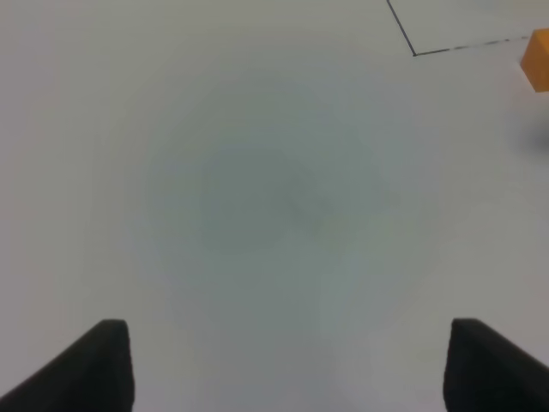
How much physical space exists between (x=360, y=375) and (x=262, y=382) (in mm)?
63

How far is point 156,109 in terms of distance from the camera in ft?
1.59

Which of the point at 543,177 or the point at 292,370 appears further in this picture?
the point at 543,177

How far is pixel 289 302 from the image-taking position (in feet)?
1.20

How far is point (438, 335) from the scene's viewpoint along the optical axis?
348 mm

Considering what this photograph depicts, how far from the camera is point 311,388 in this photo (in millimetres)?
332

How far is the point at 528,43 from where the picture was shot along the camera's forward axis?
47.6 centimetres

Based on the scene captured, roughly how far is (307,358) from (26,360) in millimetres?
189

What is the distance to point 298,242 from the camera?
395mm

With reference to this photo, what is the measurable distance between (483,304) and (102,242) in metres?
0.28

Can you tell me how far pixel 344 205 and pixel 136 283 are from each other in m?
0.17

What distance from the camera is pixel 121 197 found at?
0.43m

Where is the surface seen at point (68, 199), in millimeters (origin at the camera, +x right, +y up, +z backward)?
(-168, 3, -431)

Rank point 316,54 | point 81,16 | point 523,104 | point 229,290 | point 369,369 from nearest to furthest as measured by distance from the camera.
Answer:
1. point 369,369
2. point 229,290
3. point 523,104
4. point 316,54
5. point 81,16

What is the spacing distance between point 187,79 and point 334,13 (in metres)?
0.17

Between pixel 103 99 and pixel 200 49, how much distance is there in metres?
0.11

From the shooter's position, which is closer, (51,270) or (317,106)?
(51,270)

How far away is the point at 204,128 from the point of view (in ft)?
1.53

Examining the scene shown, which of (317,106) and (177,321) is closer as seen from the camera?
(177,321)

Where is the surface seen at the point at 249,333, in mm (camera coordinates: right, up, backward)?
(-17, -89, -356)

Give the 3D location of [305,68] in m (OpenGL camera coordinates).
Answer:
(0.031, 0.130, -0.505)

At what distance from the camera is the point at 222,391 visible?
33.4cm

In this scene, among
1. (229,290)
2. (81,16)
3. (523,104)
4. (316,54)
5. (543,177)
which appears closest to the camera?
(229,290)
